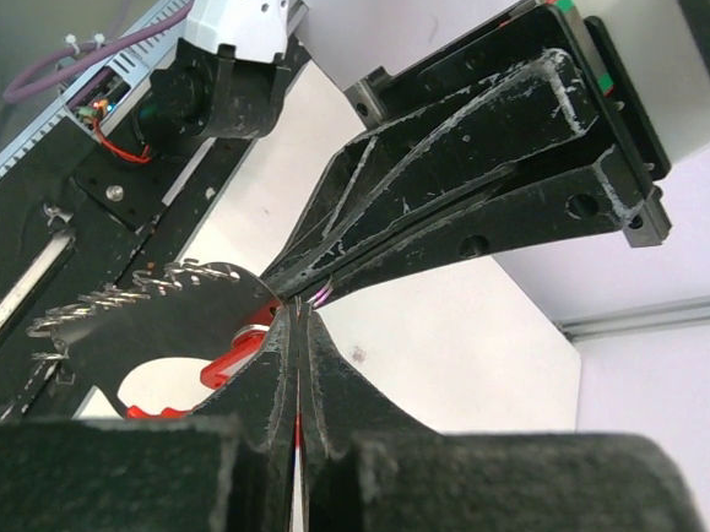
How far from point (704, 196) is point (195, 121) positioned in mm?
668

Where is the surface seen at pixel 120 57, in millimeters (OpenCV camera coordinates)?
(-221, -197, 475)

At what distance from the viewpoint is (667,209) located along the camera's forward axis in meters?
0.76

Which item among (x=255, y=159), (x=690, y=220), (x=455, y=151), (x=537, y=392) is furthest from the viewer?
(x=537, y=392)

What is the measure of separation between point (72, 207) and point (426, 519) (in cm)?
45.0

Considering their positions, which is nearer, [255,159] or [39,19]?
[39,19]

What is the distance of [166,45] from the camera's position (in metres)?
0.51

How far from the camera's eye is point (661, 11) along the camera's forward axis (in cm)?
13.8

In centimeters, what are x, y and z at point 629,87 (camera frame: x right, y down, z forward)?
(7.2, -4.7, 14.7)

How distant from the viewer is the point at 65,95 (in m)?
0.43

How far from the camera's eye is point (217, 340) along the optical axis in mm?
192

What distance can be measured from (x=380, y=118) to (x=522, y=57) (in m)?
0.06

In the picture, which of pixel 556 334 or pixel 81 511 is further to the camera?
pixel 556 334

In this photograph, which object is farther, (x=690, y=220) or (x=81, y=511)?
(x=690, y=220)

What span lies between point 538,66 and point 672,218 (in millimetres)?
749

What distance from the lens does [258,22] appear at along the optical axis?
0.37 m

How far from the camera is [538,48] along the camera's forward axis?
14.3 cm

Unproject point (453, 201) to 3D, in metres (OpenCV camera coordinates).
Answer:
(0.029, -0.019, 0.162)

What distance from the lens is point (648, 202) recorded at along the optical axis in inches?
6.26

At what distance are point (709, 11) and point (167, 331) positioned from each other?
0.19 meters

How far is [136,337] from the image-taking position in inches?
8.06

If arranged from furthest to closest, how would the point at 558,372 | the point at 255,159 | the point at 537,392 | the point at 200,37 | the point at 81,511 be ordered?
the point at 558,372, the point at 537,392, the point at 255,159, the point at 200,37, the point at 81,511

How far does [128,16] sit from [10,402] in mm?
367
